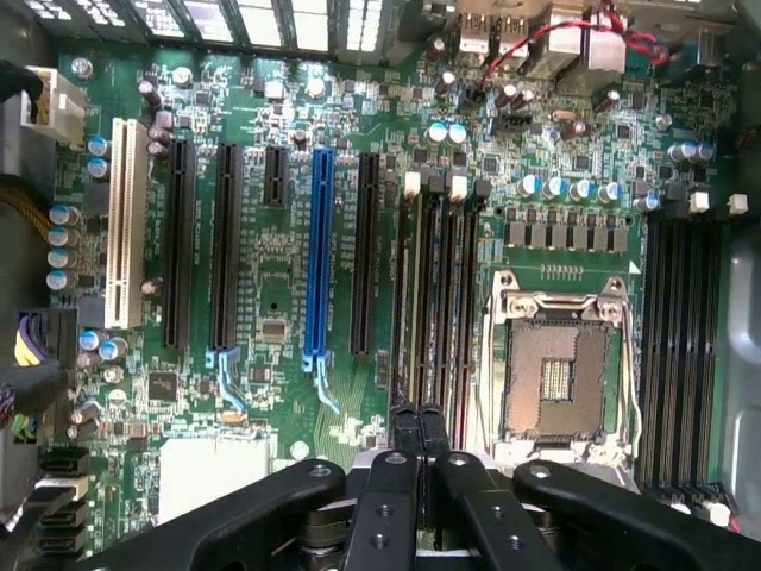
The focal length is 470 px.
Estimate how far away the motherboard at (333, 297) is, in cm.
21.8
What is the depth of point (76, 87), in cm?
19.3
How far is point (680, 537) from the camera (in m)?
0.078
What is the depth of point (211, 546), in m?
0.078
